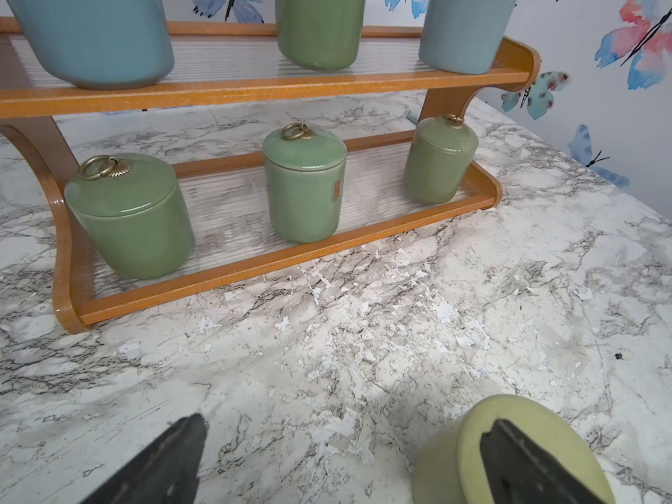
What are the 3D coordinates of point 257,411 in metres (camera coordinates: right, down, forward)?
(-0.061, 0.116, 0.228)

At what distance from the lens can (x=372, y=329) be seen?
11.20 inches

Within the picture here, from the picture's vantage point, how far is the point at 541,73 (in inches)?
24.92

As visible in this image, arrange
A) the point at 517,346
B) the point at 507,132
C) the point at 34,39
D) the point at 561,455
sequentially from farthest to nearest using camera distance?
the point at 507,132 → the point at 517,346 → the point at 34,39 → the point at 561,455

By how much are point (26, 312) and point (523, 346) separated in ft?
1.493

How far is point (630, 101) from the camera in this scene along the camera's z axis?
530 mm

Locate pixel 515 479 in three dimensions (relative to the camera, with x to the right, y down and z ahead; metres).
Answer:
(0.047, 0.056, 0.076)

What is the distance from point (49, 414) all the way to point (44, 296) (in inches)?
4.14

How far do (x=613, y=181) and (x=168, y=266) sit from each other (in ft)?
2.520

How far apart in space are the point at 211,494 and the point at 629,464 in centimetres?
32.6

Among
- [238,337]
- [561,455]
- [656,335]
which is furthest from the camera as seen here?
[656,335]

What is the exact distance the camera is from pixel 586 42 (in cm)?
56.0

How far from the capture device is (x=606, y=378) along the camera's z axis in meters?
0.281

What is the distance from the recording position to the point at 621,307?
340mm

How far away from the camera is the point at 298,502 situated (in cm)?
19.6

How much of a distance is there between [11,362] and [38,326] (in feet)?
0.097

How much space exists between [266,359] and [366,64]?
0.274 metres

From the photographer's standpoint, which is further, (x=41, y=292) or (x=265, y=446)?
(x=41, y=292)

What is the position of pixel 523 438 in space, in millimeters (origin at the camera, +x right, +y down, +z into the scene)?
(51, 48, 79)

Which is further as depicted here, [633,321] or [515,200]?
[515,200]

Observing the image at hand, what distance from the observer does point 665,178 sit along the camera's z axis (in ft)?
1.692

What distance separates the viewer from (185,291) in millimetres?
263

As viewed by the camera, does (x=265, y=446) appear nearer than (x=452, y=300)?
Yes
